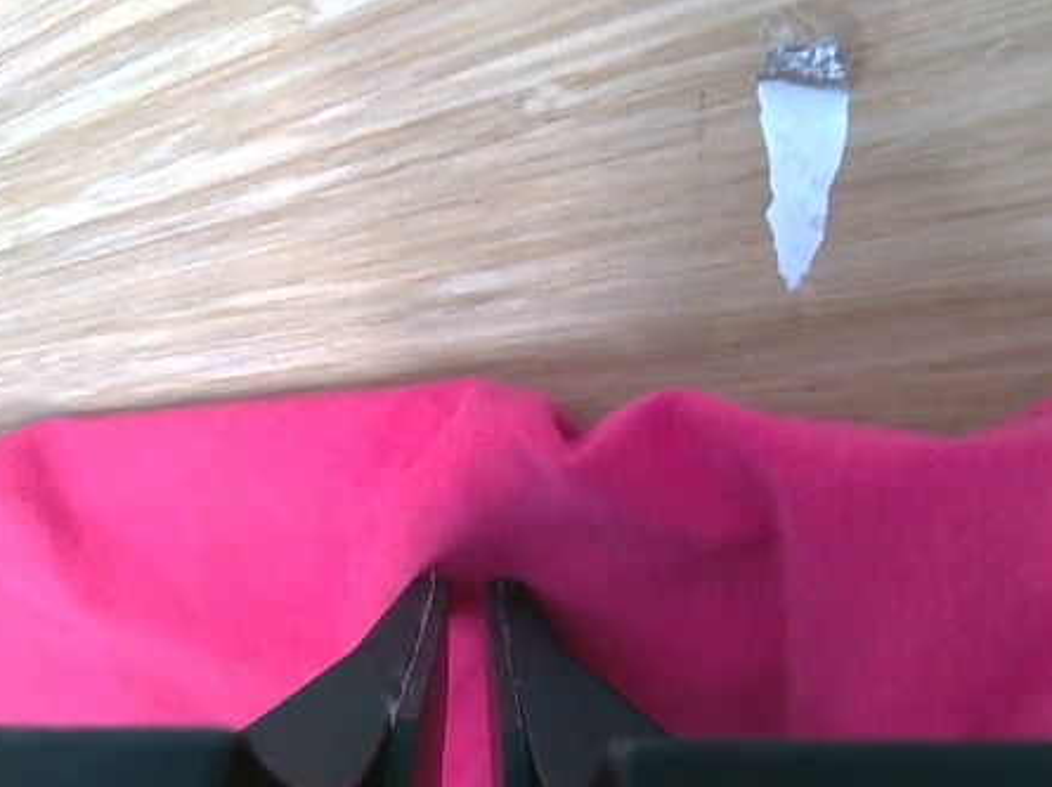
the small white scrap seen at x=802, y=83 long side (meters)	0.026
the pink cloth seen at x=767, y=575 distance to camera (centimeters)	12.4
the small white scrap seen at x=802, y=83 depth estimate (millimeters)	106
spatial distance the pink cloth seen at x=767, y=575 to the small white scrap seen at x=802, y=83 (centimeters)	6.1
